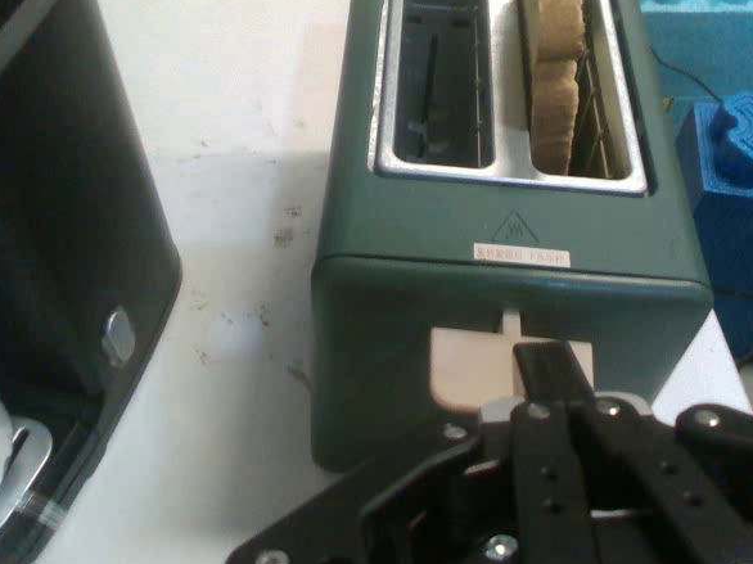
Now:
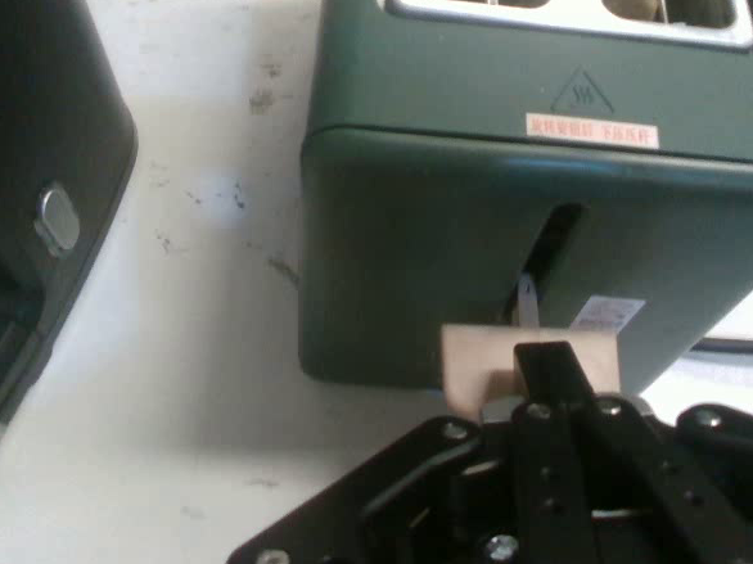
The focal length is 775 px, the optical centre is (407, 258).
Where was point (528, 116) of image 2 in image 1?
[475, 245]
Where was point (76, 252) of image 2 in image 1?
[130, 364]
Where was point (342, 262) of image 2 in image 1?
[343, 360]
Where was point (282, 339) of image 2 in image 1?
[298, 436]
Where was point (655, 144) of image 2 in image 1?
[568, 264]
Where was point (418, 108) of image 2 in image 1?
[395, 241]
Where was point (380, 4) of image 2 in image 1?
[370, 167]
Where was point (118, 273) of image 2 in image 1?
[163, 381]
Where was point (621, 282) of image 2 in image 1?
hidden
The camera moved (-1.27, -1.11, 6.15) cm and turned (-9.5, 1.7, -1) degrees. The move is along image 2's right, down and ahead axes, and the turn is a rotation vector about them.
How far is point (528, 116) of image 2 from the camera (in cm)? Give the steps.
In image 1: (475, 245)
Lens distortion: small
Without the rotation = (475, 245) rotated by (9.5, -1.7, 1) degrees = (454, 116)
Parallax in x = 454 - 528 = -74 px
Pixels from centre = 454 - 407 = 47 px
Depth = (focal length * move right - pixels from centre * move ahead) / parallax = (775 * (-1.27) - 47 * 6.15) / (-74) = (-984.25 - 289.05) / (-74) = -1273.3 / (-74) = 17.2 cm
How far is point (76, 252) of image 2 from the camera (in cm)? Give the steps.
In image 1: (130, 364)
Lens distortion: small
Without the rotation = (130, 364) rotated by (9.5, -1.7, 1) degrees = (105, 230)
Parallax in x = 105 - 76 = 29 px
Pixels from centre = 105 - 407 = -302 px
Depth = (focal length * move right - pixels from centre * move ahead) / parallax = (775 * (-1.27) - (-302) * 6.15) / 29 = (-984.25 - (-1857.3)) / 29 = 873.05 / 29 = 30.1 cm
